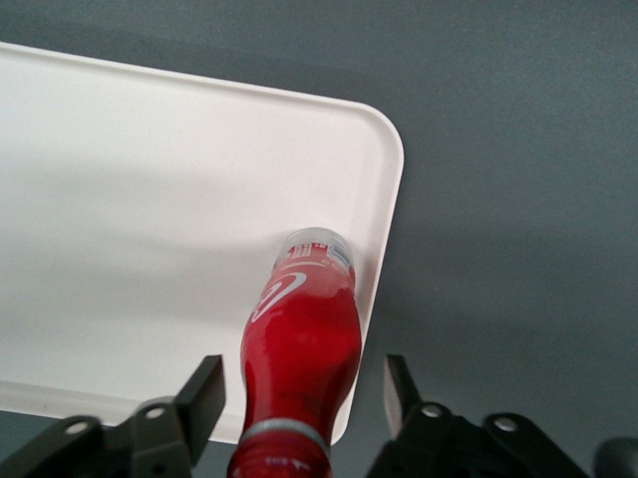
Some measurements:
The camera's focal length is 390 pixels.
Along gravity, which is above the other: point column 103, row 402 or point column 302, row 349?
Point column 302, row 349 is higher.
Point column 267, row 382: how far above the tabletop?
Its height is 15.3 cm.
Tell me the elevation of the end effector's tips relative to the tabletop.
The drop is 12.3 cm.
